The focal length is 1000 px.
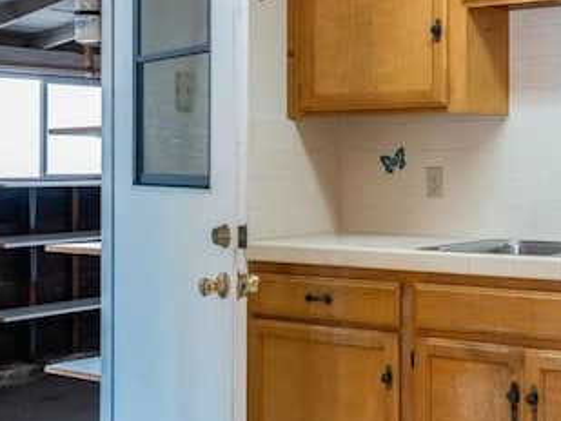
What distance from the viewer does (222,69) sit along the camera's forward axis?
2.56m

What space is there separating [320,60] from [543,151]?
0.86 meters

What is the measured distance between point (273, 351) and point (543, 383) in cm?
100

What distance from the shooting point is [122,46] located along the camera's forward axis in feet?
10.0

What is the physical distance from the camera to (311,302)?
3.22 metres

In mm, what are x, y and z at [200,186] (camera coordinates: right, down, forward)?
(-211, -66, 2704)

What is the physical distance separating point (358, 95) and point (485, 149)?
49cm

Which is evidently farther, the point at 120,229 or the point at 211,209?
the point at 120,229

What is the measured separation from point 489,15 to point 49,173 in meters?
4.49

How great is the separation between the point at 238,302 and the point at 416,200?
1.31 m

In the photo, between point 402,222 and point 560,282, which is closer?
point 560,282

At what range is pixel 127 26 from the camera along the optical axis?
3038mm

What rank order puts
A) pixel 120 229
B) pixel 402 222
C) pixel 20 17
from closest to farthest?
pixel 120 229 → pixel 402 222 → pixel 20 17

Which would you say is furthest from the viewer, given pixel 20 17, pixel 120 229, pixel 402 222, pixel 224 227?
pixel 20 17

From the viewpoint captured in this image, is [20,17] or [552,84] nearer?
[552,84]

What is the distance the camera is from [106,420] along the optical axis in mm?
3176

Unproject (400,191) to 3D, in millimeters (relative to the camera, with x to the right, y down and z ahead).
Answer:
(451, -72, 3728)

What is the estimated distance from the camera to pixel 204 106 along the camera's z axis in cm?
271

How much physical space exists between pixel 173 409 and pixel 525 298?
103 centimetres

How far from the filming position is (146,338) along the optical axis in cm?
295

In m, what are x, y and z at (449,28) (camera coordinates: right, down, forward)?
(0.56, -0.60, 3.25)

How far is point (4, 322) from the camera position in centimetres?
618

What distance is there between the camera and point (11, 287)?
6.56 m
